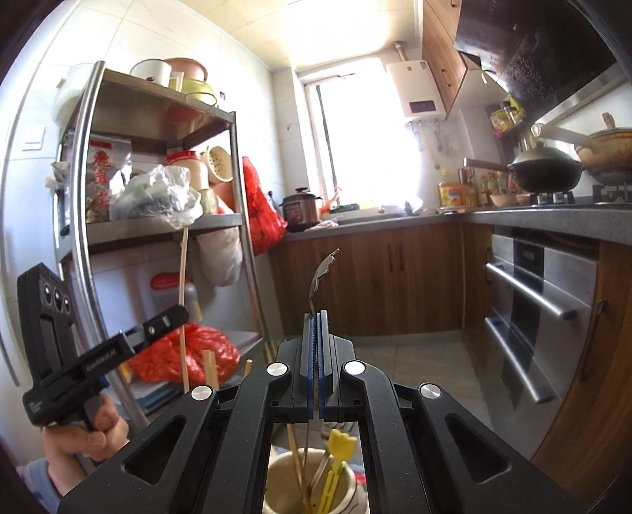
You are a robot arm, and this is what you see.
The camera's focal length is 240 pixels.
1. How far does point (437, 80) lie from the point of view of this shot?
50.1 inches
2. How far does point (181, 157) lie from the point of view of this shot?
27.4 inches
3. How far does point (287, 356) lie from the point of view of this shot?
3.6 inches
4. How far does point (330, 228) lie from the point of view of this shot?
56.0 inches
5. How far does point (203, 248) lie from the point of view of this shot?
34.5 inches
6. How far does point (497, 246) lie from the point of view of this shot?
26.7 inches
